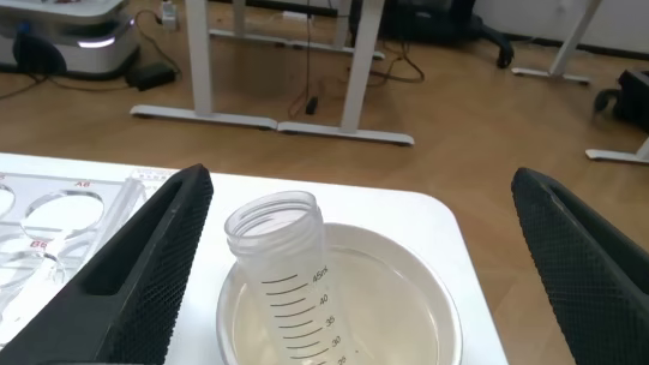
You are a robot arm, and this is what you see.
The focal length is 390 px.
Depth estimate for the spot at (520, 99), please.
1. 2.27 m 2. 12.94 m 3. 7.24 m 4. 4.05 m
1.
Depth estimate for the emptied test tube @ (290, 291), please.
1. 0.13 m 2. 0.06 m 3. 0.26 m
1.
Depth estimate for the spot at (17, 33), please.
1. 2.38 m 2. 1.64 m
2.
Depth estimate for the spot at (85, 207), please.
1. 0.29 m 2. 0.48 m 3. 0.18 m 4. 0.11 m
3.
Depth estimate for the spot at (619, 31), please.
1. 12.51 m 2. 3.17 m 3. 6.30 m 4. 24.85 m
2.
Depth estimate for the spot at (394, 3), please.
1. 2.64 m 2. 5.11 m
1.
